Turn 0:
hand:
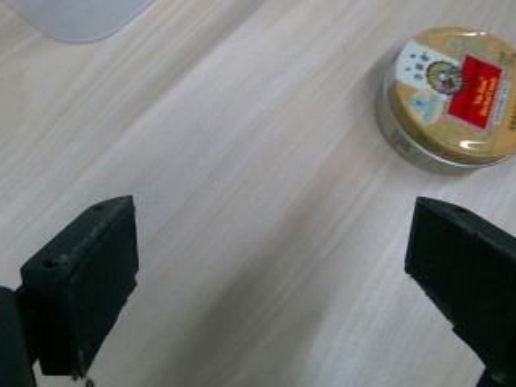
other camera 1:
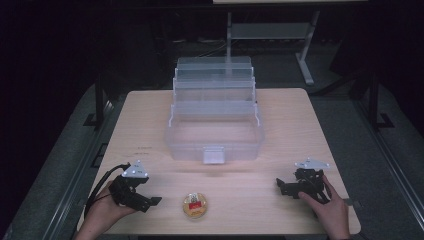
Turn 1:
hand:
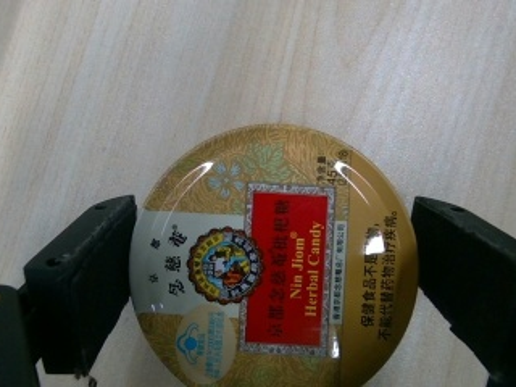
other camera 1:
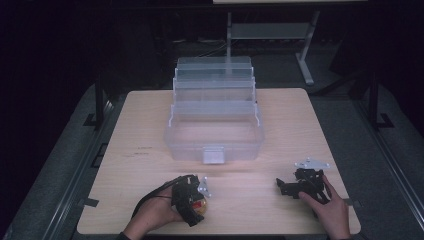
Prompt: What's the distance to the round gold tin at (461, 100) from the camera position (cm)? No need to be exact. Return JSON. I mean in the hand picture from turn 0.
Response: {"value_cm": 16}

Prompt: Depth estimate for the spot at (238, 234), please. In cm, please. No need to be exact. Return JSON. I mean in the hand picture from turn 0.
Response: {"value_cm": 16}

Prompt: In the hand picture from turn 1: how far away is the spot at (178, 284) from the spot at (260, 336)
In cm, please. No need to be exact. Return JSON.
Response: {"value_cm": 2}

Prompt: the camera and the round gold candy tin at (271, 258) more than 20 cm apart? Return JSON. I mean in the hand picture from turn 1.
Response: {"value": false}

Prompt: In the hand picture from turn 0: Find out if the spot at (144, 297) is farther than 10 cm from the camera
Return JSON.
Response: {"value": true}

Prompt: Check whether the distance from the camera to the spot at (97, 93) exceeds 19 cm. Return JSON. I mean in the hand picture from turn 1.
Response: {"value": false}

